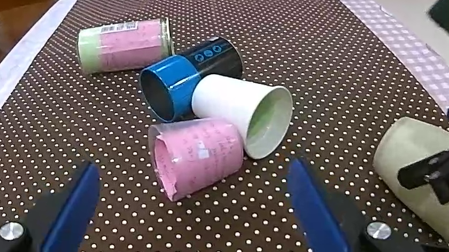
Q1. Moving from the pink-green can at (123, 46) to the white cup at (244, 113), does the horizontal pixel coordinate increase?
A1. yes

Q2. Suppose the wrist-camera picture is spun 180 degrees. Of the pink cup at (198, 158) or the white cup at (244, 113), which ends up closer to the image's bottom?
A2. the white cup

